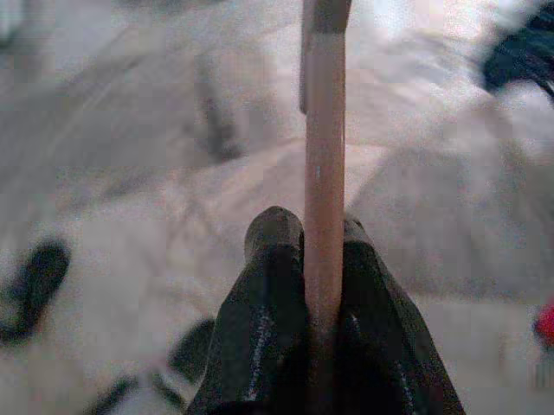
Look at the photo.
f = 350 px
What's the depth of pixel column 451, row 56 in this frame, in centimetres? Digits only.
78.0

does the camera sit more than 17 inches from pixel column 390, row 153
Yes

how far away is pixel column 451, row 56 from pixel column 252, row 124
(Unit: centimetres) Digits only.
47.6

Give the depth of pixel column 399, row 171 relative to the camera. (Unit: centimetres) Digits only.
69.8

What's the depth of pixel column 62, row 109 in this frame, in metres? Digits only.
0.834

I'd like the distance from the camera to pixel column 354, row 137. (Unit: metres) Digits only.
0.708

